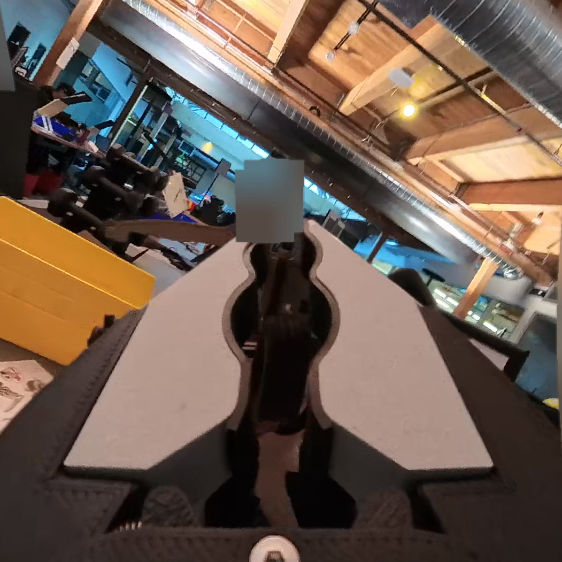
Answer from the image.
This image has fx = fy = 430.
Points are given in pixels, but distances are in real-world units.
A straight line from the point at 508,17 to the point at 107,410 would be 290.0 centimeters long.
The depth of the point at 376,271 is 10.7 centimeters.
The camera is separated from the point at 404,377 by 7.9 centimeters.
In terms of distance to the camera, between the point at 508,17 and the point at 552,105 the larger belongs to the point at 552,105.
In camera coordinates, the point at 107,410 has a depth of 7.4 centimeters.
